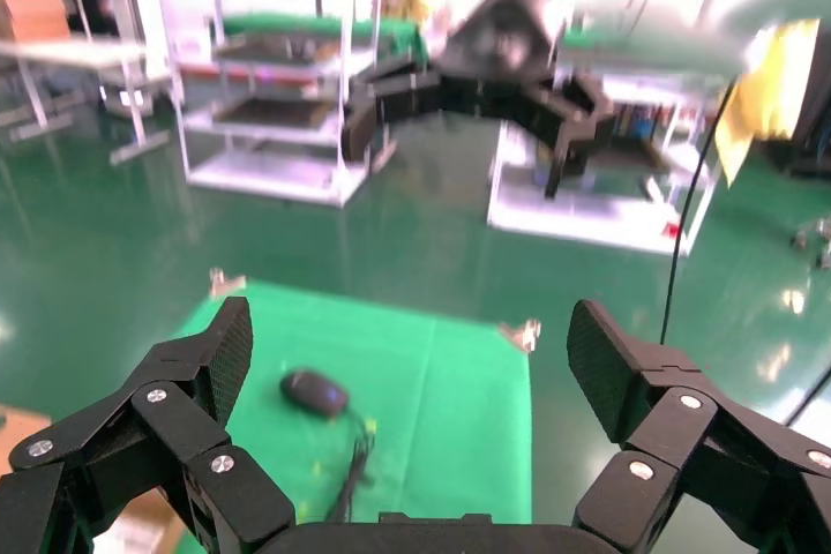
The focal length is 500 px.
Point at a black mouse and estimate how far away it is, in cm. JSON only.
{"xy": [308, 389], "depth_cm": 66.8}
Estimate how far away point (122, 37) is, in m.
3.03
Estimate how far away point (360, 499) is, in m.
0.57
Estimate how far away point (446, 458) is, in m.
0.62
